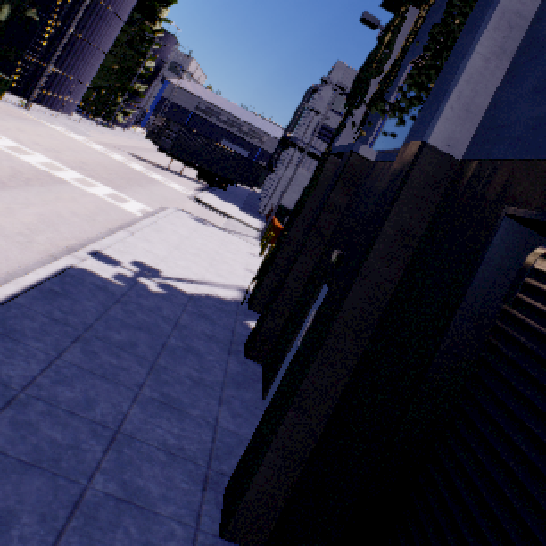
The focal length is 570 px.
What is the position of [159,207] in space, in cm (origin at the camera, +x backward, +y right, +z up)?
(-2750, -505, 321)

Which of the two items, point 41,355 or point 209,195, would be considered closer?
point 41,355

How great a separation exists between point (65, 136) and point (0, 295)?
93.6 feet

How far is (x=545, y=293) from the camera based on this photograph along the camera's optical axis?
3.98 meters

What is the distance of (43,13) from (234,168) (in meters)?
18.8

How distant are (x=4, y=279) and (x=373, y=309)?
7.78m

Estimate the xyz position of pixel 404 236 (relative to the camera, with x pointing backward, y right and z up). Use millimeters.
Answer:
(-6418, 1513, 434)

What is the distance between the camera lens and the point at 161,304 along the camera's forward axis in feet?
45.0

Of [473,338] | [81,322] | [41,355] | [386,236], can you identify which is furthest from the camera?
[81,322]

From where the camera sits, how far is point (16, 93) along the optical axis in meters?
43.5

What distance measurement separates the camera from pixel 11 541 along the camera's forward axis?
5.81m

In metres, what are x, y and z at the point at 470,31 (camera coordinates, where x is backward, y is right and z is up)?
(-6.41, 2.42, 2.99)

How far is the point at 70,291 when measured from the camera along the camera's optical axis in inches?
468

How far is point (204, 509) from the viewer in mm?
7393

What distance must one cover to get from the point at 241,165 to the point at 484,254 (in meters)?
48.9

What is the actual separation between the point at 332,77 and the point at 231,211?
18.0 metres

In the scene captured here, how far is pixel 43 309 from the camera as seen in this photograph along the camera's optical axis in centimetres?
1058

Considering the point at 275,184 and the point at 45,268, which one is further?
the point at 275,184

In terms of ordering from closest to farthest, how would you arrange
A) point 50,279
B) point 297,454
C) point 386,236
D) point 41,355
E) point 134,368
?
point 386,236
point 297,454
point 41,355
point 134,368
point 50,279

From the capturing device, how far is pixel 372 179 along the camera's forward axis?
1085 cm

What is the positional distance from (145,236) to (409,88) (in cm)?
1365

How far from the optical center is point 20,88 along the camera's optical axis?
43145 millimetres

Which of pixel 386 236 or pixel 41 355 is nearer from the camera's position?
pixel 386 236
